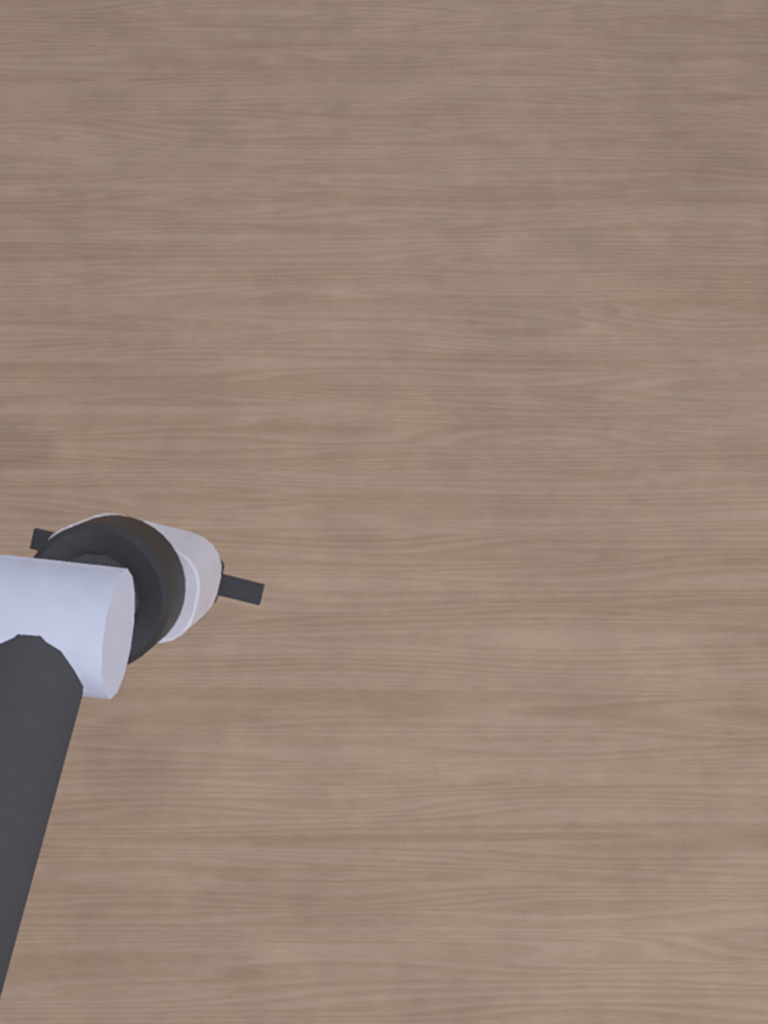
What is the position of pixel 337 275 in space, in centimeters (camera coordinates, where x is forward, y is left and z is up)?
(113.5, 3.6, 18.2)

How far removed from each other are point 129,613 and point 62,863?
335 millimetres

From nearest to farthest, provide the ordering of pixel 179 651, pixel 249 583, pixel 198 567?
pixel 198 567 < pixel 249 583 < pixel 179 651

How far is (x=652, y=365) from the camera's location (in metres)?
1.094

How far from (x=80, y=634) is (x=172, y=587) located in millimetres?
106

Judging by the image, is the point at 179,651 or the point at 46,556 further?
the point at 179,651

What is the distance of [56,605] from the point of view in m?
0.575

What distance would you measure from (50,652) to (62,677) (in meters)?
0.011

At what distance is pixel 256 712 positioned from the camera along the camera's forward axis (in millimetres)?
943

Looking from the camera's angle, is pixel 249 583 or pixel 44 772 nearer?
pixel 44 772

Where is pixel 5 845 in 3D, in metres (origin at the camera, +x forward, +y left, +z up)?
(0.525, 0.135, -0.119)

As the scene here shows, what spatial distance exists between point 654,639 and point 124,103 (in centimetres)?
63.5

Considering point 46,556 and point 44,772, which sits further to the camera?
point 46,556

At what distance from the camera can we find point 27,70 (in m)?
1.250

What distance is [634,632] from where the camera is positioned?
977mm

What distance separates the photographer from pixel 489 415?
1.068m

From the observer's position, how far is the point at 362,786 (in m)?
0.917

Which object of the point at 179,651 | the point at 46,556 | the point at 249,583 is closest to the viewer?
the point at 46,556

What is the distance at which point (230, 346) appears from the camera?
1.098 meters

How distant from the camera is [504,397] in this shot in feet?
3.532

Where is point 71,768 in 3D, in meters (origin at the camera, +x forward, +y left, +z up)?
(0.921, 0.195, -0.160)

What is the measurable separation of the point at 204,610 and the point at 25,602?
0.175m

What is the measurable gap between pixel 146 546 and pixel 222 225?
1.803ft
